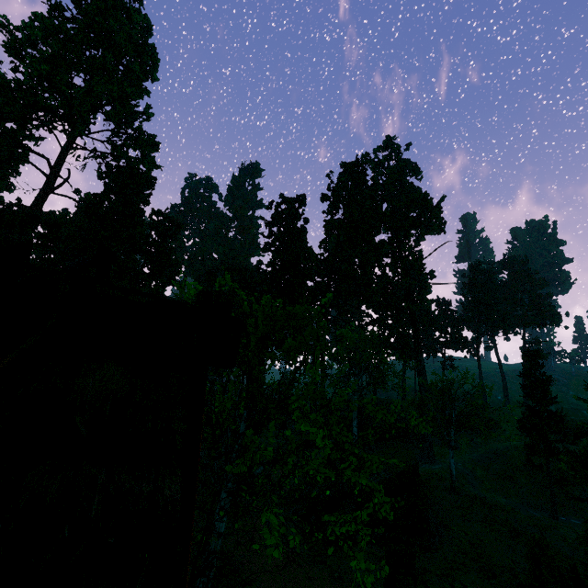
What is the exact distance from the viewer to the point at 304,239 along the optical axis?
141 ft

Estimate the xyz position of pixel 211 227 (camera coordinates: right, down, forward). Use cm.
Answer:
(-1998, -1619, 7144)

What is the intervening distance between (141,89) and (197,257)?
37.0 meters

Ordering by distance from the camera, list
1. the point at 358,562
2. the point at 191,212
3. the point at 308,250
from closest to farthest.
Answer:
the point at 358,562, the point at 308,250, the point at 191,212

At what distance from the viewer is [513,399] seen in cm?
6788

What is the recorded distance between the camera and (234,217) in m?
77.5

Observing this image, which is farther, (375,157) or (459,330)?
(459,330)

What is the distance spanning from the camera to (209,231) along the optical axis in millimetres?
74938

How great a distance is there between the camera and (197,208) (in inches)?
3095

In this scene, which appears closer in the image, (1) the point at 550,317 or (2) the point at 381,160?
(2) the point at 381,160

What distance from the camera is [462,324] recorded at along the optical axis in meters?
64.6

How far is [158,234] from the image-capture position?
40.2 metres

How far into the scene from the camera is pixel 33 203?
1243 inches

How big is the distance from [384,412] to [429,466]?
37.6m

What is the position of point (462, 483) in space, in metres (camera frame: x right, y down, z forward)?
(18.35, 20.65, 32.00)

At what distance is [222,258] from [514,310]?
223 ft

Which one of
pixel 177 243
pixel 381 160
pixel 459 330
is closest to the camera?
pixel 381 160

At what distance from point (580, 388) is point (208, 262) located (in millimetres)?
94424

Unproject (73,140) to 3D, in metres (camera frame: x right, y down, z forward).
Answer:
(-25.87, -18.09, 34.56)

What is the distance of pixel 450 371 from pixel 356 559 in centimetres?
2741

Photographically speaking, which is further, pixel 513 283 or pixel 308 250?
pixel 513 283

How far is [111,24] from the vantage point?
107 ft

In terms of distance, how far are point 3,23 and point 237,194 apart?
51.4 metres
